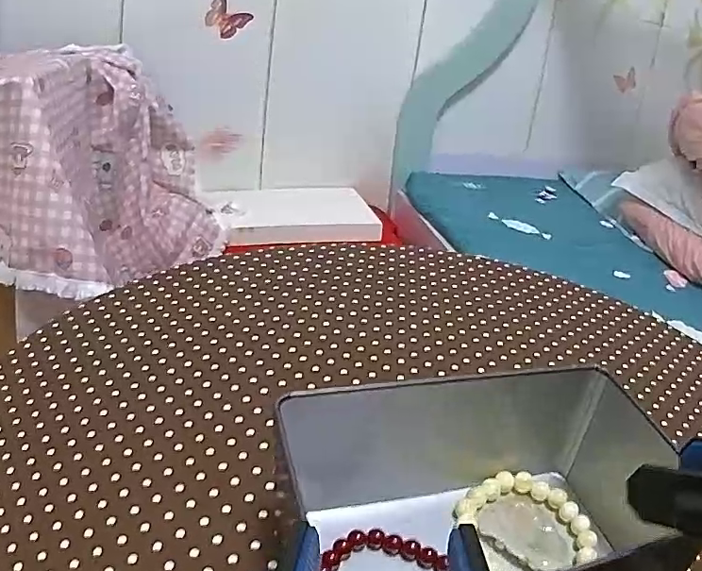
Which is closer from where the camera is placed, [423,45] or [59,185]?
[59,185]

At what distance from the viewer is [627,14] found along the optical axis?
62.17 inches

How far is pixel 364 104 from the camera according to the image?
1.596m

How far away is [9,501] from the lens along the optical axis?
224 millimetres

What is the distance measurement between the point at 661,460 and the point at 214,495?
19.2 cm

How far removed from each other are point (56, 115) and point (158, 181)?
45.9 cm

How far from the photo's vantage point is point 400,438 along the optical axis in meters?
0.225

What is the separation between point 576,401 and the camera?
9.49 inches

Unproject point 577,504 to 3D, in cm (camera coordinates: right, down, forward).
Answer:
(10.7, 10.0, 24.3)

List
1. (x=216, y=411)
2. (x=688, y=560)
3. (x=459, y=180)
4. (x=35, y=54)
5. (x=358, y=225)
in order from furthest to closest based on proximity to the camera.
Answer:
(x=459, y=180)
(x=358, y=225)
(x=35, y=54)
(x=216, y=411)
(x=688, y=560)

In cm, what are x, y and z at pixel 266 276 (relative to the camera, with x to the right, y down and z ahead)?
(-6.4, -0.8, 43.9)

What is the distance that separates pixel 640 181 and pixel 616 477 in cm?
144.7

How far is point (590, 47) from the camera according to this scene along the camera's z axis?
5.308 ft

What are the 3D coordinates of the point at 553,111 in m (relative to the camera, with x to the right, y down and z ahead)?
(0.619, -0.567, 1.699)

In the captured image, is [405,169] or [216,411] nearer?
[216,411]

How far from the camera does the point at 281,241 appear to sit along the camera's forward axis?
1390mm

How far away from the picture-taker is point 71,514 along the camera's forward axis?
0.223m

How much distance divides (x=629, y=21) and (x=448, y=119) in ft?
2.356

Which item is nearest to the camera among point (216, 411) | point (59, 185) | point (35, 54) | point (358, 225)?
point (216, 411)

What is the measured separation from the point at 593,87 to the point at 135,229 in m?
1.415

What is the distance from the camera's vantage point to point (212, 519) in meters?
0.230

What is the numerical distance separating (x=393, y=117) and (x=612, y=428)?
1.507 m

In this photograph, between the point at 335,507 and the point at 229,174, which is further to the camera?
the point at 229,174
